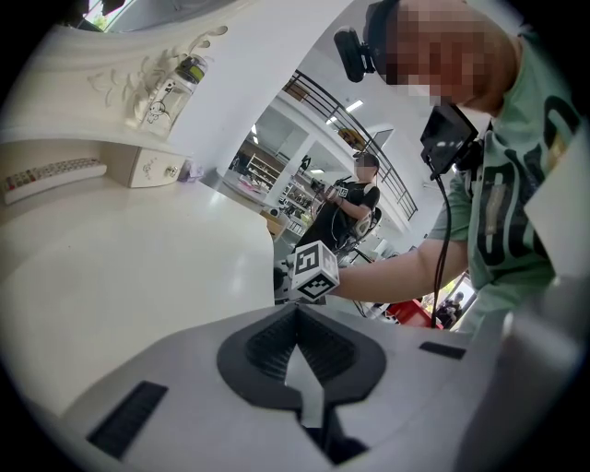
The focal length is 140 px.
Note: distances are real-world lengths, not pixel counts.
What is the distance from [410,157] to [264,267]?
6347 mm

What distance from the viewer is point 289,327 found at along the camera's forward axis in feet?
0.305

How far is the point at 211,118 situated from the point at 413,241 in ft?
22.410

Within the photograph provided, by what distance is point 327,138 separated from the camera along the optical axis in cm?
315.0

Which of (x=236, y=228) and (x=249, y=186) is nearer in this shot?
(x=236, y=228)

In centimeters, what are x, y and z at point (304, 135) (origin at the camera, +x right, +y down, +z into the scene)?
(27.9, -275.6, 328.9)

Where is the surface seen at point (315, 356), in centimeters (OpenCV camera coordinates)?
(1.5, 8.2, 7.8)

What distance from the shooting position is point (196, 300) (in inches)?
4.57

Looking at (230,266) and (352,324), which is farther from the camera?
(230,266)

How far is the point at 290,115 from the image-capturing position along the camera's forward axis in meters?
2.727

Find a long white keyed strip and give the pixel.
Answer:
[51,174]

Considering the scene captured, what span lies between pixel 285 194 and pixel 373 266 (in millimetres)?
3684

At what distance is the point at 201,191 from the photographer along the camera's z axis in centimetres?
36.0

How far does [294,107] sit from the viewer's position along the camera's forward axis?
8.547 feet

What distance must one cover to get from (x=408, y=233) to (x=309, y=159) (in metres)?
5.092

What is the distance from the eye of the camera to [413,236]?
4.781 metres

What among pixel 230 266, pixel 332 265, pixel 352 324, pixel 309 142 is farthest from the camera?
pixel 309 142

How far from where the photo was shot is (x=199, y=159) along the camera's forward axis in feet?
2.083
